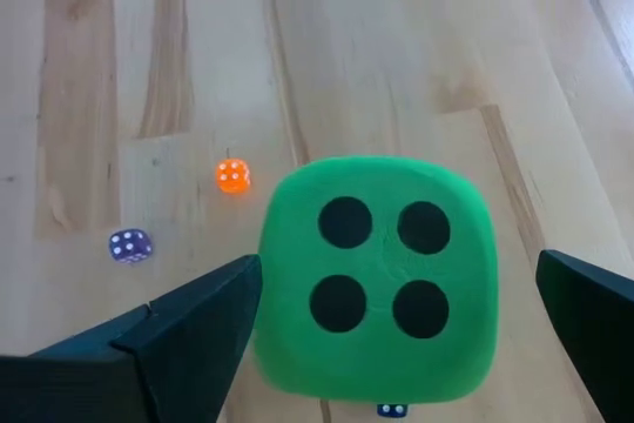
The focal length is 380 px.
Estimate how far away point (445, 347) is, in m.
0.113
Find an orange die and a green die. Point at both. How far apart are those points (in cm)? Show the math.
Orange die: pixel (231, 170), depth ≈ 19.6 cm
Green die: pixel (376, 333), depth ≈ 11.3 cm
Gap across the image ≈ 9.3 cm
Depth gap = 19.6 − 11.3 = 8.3 cm
Distance = √(gap across the image² + depth gap²) = √(9.3² + 8.3²) = 12.5 cm
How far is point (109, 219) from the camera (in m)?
0.200
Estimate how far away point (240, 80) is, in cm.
22.9
